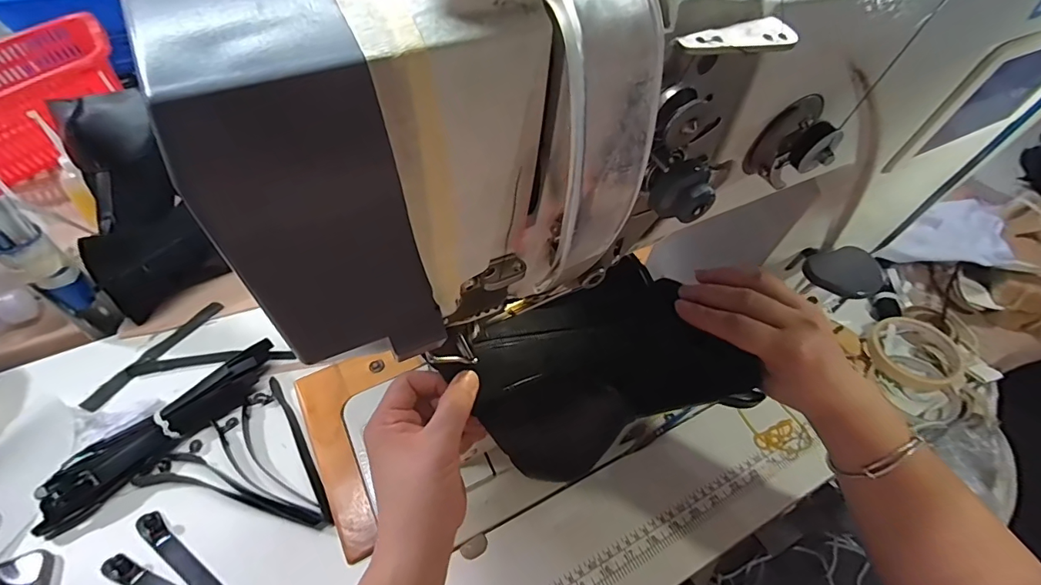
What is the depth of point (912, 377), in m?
0.516
